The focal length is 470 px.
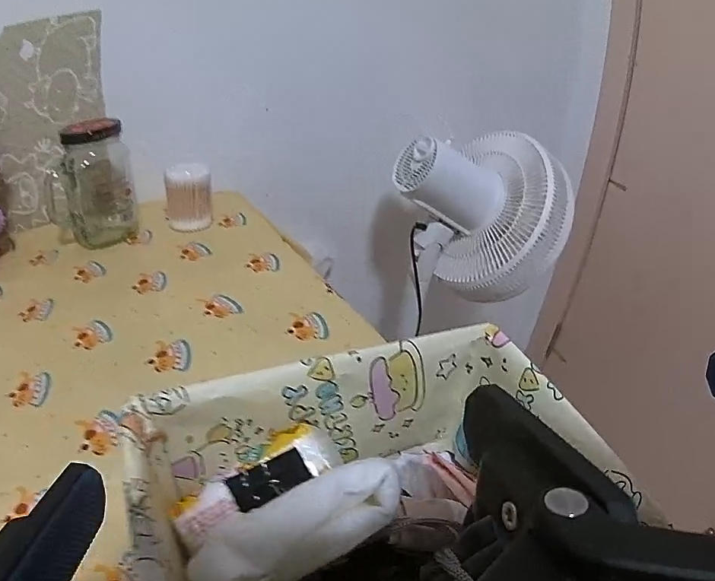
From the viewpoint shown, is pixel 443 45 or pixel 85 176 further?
pixel 443 45

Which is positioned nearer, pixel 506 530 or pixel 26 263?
pixel 506 530

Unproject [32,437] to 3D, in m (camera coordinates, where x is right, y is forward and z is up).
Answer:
(-0.220, 0.251, -0.097)

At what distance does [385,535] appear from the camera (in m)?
0.180

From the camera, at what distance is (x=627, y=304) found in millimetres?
1029

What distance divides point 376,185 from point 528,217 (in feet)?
0.916

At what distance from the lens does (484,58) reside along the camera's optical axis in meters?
0.791

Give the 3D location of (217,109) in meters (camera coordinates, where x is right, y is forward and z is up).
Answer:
(-0.186, 0.593, 0.253)

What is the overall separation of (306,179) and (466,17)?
424 mm

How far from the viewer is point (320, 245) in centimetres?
80.4

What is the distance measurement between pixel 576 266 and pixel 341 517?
3.847 ft

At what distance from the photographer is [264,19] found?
1.835ft

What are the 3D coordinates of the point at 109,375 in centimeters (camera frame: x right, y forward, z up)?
(-18.7, 31.5, -6.2)

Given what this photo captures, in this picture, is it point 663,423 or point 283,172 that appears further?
point 663,423

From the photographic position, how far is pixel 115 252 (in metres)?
0.473

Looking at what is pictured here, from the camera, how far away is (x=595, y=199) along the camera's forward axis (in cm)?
104.8

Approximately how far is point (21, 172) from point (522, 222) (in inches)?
27.06

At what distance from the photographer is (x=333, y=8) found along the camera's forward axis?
60.2cm

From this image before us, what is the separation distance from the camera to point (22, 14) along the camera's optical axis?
380mm

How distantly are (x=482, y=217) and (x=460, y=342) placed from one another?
0.491 m

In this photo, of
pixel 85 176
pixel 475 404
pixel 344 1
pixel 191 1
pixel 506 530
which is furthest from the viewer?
pixel 344 1

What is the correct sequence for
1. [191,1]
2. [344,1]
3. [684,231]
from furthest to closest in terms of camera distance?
[684,231]
[344,1]
[191,1]

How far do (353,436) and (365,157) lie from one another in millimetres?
612
